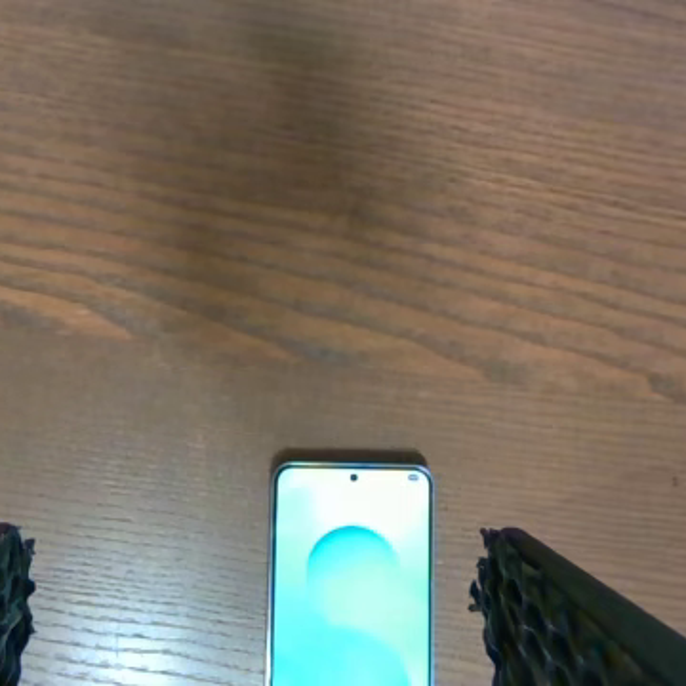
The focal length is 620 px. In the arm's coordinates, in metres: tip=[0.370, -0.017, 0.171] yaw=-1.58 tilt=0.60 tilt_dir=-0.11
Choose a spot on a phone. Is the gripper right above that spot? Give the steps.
Phone: pixel (351, 572)
Going straight down, the gripper lands at: (221, 476)
Error right in the image ≈ 0.055 m
Error up in the image ≈ -0.039 m
Image right, in the arm's axes = (cos(yaw), sin(yaw)) = (cos(-1.58), sin(-1.58)) = (-0.009, -1.000)
Image up, in the arm's axes = (-sin(yaw), cos(yaw)) = (1.000, -0.009)
Move = error right × image right + error up × image up = 0.055 × (-0.009, -1.000) + (-0.039) × (1.000, -0.009) = (-0.039, -0.055) m
Target = tip + move = (0.370, -0.017) + (-0.039, -0.055) = (0.331, -0.072) m
Length of the move = √((-0.039)² + (-0.055)²) = 0.067 m
Lined up (within 0.02 m)? 0.067 ≥ 0.02, so no
